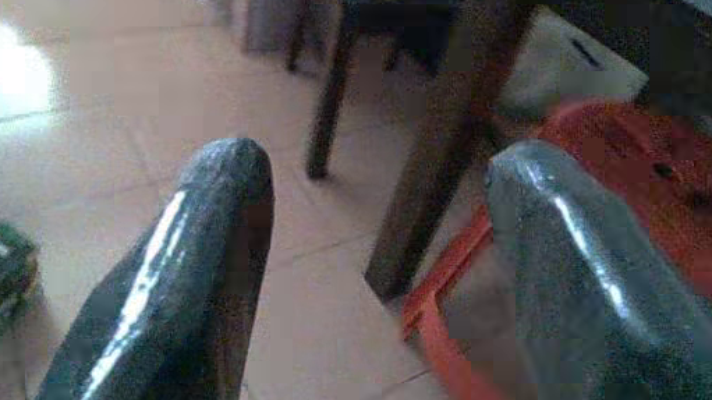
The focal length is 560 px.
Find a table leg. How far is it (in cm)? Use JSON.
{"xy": [499, 4], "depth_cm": 59.4}
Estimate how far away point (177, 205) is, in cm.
7.6
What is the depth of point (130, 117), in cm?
112.7
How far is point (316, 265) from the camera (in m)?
0.953
